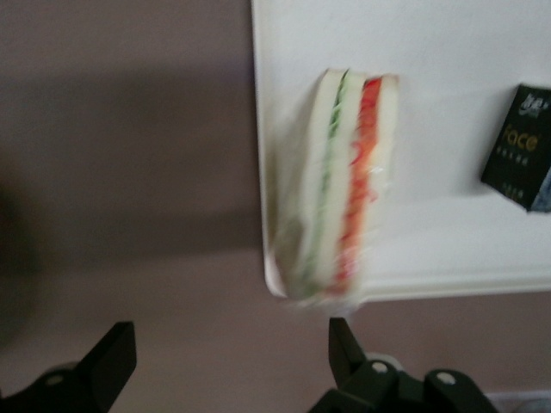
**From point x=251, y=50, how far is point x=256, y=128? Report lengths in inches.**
2.0

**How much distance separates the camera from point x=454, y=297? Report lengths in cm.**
31.8

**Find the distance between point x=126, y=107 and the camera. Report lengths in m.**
0.225

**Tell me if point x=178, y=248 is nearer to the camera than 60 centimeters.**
yep

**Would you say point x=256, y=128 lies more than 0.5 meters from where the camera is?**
nope

